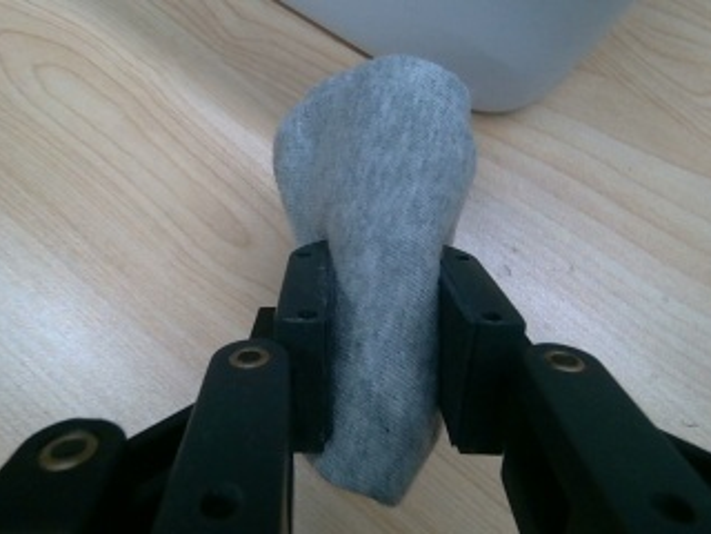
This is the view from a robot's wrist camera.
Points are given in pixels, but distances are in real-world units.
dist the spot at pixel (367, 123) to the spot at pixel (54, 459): 7 centimeters
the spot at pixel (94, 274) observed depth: 15 centimeters
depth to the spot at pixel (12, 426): 14 centimeters
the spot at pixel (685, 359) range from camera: 16 centimeters
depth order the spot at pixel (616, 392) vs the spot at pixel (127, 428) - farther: The spot at pixel (127, 428)
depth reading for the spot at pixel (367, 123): 9 centimeters
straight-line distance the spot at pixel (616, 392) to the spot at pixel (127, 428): 14 centimeters
